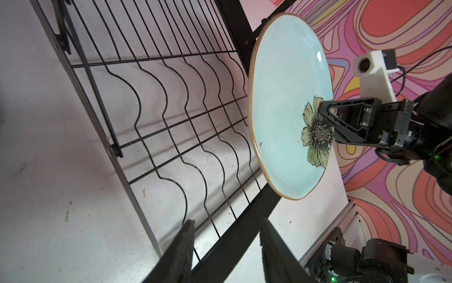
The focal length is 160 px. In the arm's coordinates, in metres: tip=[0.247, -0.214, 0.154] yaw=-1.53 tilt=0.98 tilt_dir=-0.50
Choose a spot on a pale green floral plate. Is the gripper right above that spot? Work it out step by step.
Pale green floral plate: pixel (289, 71)
Where the gripper would land: (157, 212)
Offset right in the picture: about 0.087 m
Offset up in the picture: about 0.148 m
Picture right, in the arm's axes = (cos(yaw), sin(yaw)) = (cos(-1.53), sin(-1.53)) = (0.041, -0.999)
Picture up, in the arm's axes = (-sin(yaw), cos(yaw)) = (0.999, 0.041)
Move = offset right * picture right + offset up * picture up = 0.087 * (0.041, -0.999) + 0.148 * (0.999, 0.041) = (0.151, -0.081) m
Target = tip + move = (0.247, -0.214) + (0.151, -0.081) = (0.398, -0.295) m
Length of the move = sqrt(0.151^2 + (-0.081)^2) = 0.171 m
Lined up (within 0.02 m)? 0.171 >= 0.02, so no
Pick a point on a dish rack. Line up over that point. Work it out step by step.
Dish rack: pixel (154, 60)
Where the gripper would land: (157, 212)
Offset right in the picture: about -0.034 m
Offset up in the picture: about 0.191 m
Picture right, in the arm's axes = (cos(yaw), sin(yaw)) = (cos(-1.53), sin(-1.53)) = (0.041, -0.999)
Picture up, in the arm's axes = (-sin(yaw), cos(yaw)) = (0.999, 0.041)
Move = offset right * picture right + offset up * picture up = -0.034 * (0.041, -0.999) + 0.191 * (0.999, 0.041) = (0.189, 0.042) m
Target = tip + move = (0.247, -0.214) + (0.189, 0.042) = (0.436, -0.172) m
Length of the move = sqrt(0.189^2 + 0.042^2) = 0.194 m
Lined up before the move (within 0.02 m)? 0.194 >= 0.02, so no
